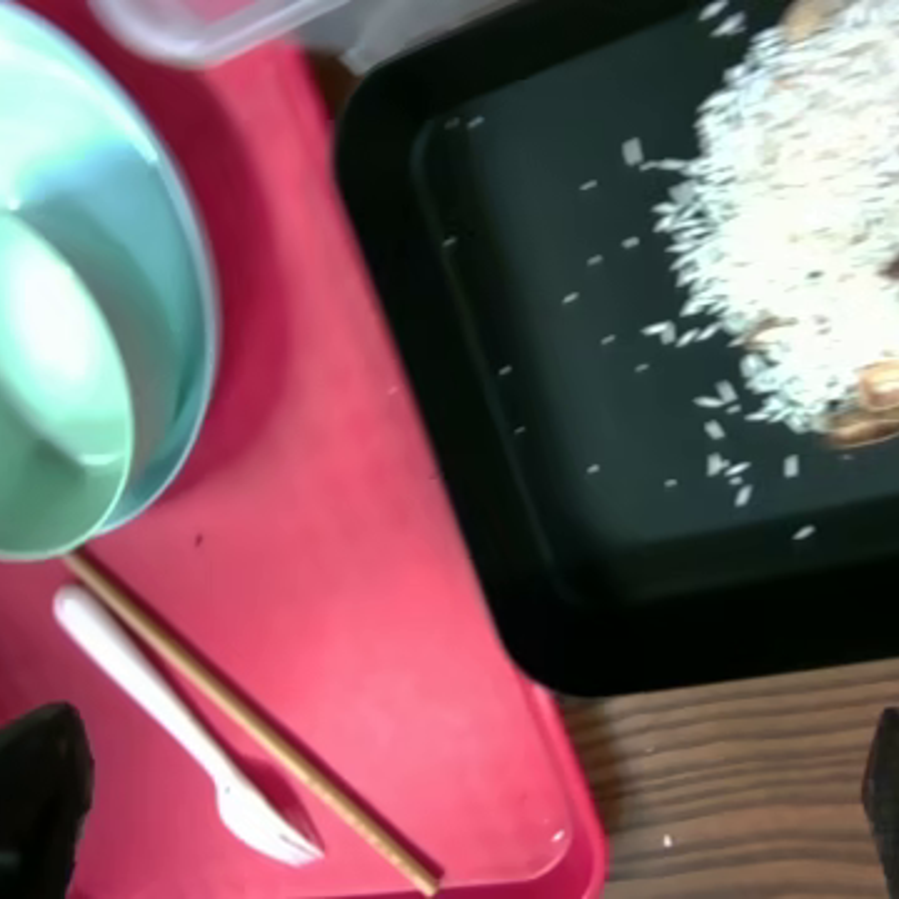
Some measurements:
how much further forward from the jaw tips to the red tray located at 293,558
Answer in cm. about 18.5 centimetres
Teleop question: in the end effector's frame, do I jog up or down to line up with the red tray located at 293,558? down
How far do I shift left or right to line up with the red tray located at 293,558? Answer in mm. 69 millimetres to the left
